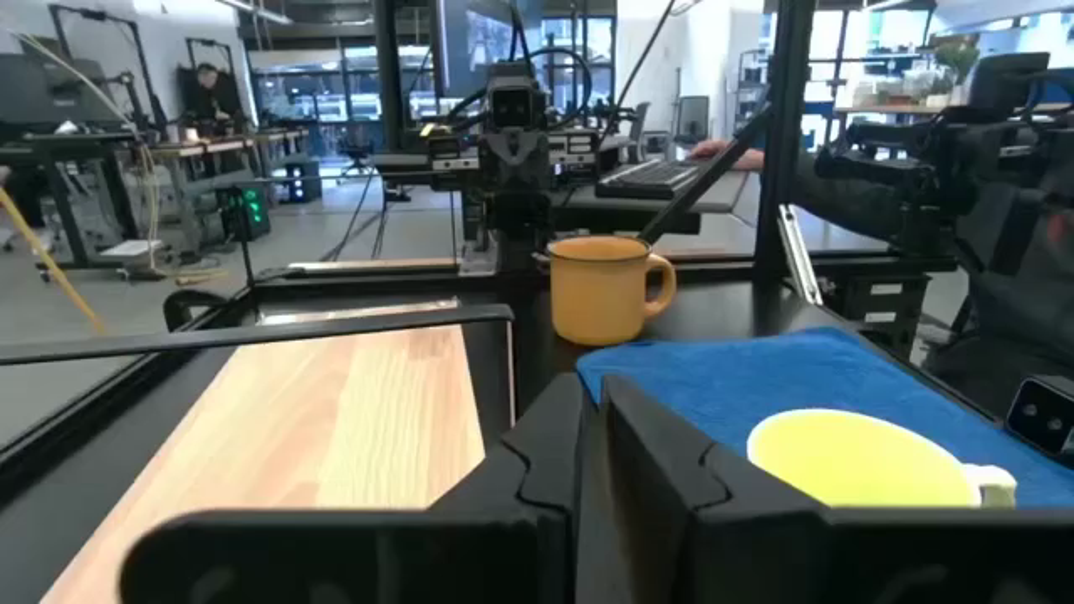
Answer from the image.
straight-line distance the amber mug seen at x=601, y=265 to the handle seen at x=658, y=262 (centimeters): 7.7
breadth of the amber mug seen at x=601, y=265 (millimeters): 138
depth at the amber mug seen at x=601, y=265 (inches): 20.7
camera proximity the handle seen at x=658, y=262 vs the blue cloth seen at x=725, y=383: blue cloth
